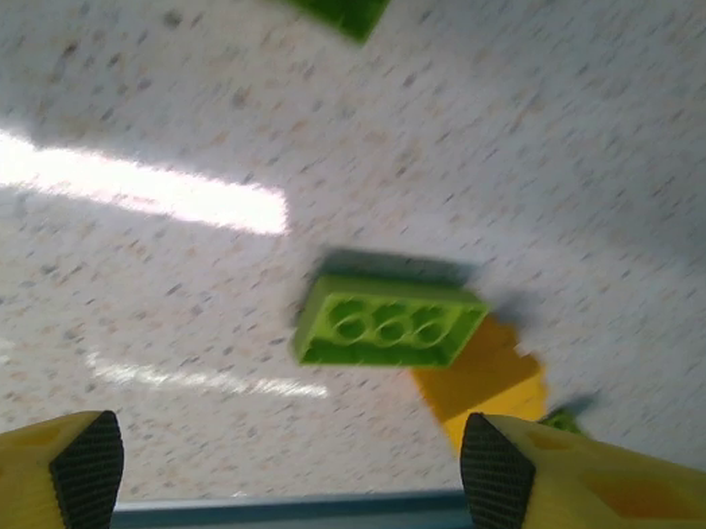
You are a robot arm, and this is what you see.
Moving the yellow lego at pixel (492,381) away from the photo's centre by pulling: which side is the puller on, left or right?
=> Right.
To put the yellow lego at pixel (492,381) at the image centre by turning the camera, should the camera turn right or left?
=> Right.
